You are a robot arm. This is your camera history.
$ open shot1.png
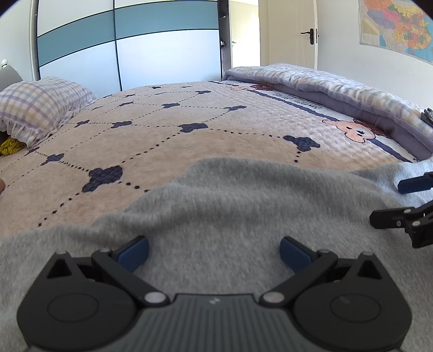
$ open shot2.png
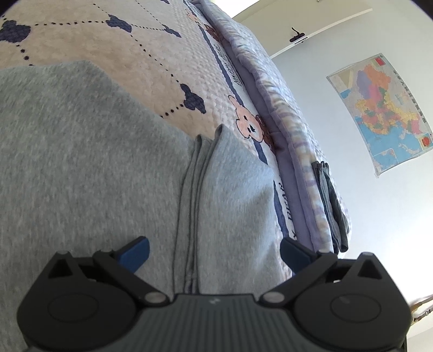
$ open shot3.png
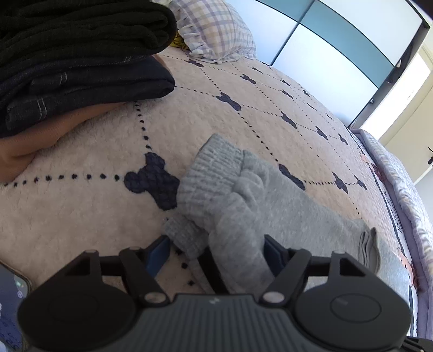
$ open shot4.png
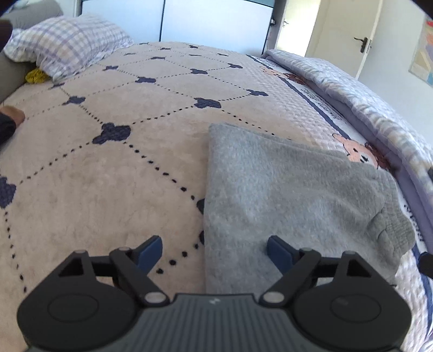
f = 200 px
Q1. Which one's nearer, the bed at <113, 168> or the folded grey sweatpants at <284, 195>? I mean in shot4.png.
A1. The folded grey sweatpants.

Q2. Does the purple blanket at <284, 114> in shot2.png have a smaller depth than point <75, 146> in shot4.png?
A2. No.

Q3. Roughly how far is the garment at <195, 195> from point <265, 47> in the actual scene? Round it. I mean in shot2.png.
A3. 221 cm.

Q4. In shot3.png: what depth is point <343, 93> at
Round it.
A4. 130 cm.

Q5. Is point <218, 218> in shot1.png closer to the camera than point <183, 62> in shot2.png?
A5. Yes.

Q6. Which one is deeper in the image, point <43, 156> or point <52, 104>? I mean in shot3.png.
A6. Point <43, 156>.

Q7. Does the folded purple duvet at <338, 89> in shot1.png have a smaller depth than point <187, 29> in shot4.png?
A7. Yes.

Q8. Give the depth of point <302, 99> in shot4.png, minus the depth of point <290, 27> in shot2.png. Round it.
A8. -93 cm.

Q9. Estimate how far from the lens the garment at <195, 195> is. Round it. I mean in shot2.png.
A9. 21 cm.

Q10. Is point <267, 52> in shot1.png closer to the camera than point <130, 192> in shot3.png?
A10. No.

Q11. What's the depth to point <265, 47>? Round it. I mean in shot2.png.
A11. 170 cm.

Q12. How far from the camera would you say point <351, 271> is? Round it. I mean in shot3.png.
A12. 7 cm.

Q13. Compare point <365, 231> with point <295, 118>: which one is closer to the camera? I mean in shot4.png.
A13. Point <365, 231>.

